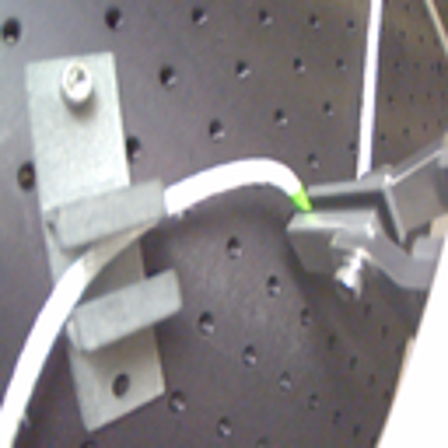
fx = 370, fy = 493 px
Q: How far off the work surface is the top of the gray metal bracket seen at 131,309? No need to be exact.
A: ~28 mm.
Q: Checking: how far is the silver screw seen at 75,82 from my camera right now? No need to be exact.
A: ~99 mm.
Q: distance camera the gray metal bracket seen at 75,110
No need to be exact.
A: ~103 mm.
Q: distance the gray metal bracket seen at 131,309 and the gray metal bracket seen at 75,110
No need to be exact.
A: ~50 mm.
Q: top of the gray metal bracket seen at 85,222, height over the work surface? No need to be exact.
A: ~28 mm.
